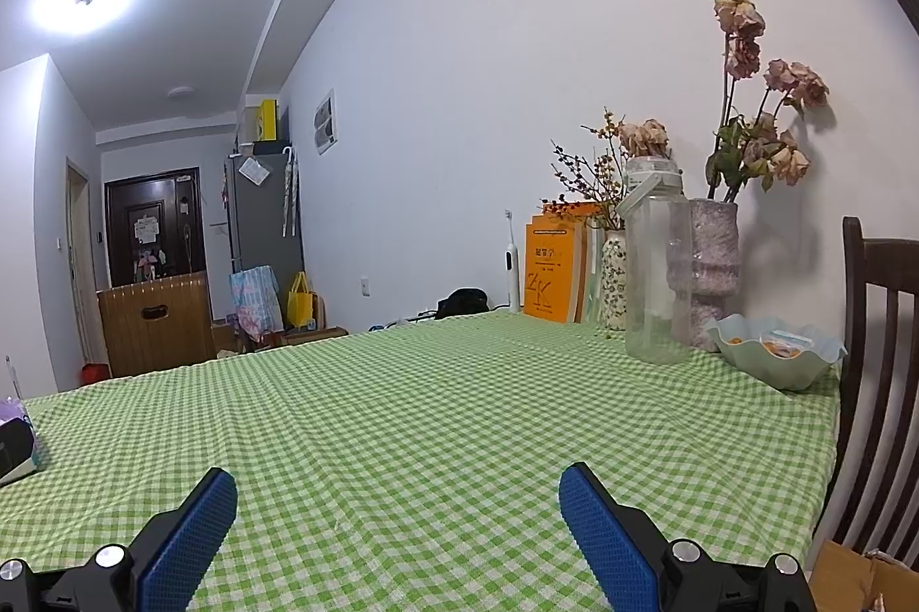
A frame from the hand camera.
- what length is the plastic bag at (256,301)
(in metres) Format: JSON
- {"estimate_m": 0.46}
